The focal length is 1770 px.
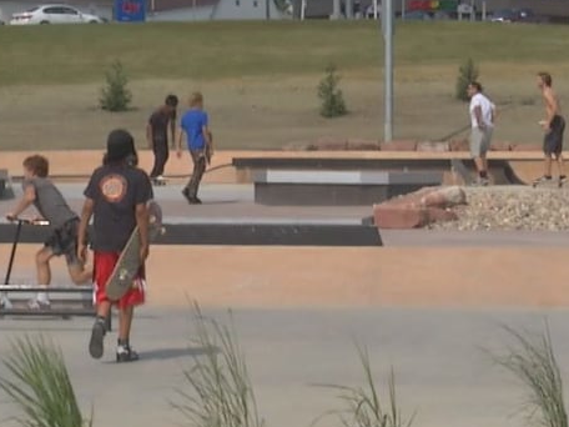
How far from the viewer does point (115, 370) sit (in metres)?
11.5

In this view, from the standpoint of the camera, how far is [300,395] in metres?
10.6

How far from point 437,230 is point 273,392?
8.44 m

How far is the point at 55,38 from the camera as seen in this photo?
60.6 m

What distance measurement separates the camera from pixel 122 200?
11470 millimetres

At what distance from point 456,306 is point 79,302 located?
10.5 ft

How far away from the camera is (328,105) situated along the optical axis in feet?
142

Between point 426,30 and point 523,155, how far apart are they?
3306 centimetres

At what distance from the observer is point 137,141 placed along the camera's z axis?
38069 millimetres

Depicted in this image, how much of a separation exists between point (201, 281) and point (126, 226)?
4344mm

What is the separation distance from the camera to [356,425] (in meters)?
9.07

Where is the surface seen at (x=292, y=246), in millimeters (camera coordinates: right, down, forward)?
(77, 312, 16680)

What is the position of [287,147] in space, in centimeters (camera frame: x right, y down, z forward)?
(6, -124, 3361)

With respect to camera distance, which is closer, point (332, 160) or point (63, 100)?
point (332, 160)

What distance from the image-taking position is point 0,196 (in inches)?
981

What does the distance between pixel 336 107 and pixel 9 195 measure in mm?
18862

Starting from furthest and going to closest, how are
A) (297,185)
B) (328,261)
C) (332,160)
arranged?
1. (332,160)
2. (297,185)
3. (328,261)

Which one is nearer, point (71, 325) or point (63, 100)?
point (71, 325)

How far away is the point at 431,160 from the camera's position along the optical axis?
27.2 m

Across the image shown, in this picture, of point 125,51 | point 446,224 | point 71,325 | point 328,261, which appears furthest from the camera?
point 125,51

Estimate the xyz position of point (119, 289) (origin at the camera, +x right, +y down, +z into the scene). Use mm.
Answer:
(-1059, 485, 11415)

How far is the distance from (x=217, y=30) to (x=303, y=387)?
5303 cm

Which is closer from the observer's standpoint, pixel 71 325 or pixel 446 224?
pixel 71 325
